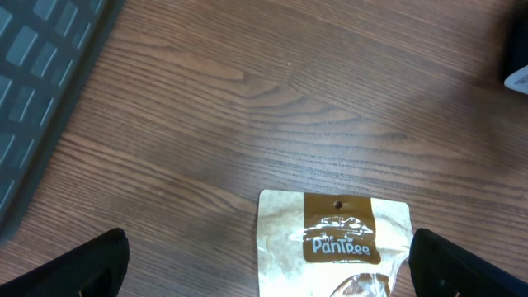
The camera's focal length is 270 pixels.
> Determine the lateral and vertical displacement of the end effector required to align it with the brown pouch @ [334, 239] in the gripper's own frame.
6.5 centimetres to the right / 11.1 centimetres down
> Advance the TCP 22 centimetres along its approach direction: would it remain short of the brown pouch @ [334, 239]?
no
